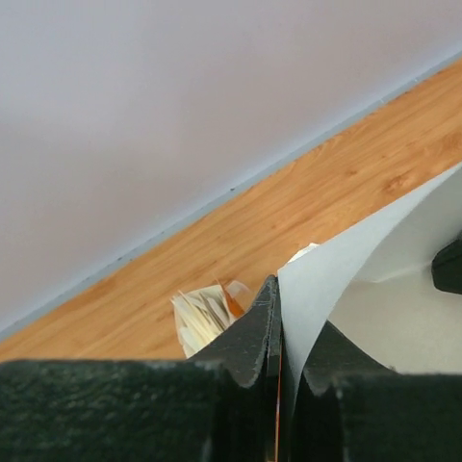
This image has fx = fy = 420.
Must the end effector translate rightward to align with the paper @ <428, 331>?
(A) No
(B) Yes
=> B
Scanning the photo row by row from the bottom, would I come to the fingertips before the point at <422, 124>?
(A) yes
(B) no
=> A
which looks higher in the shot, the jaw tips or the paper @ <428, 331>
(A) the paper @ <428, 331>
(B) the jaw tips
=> B
